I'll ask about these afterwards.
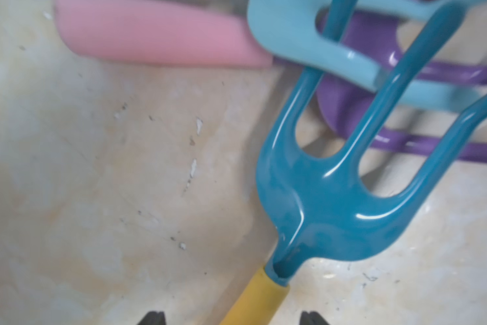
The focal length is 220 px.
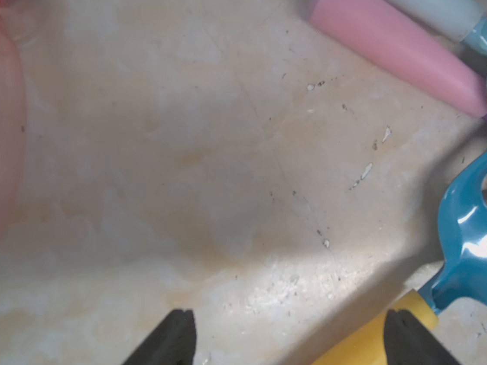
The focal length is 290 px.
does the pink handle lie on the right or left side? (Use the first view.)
Left.
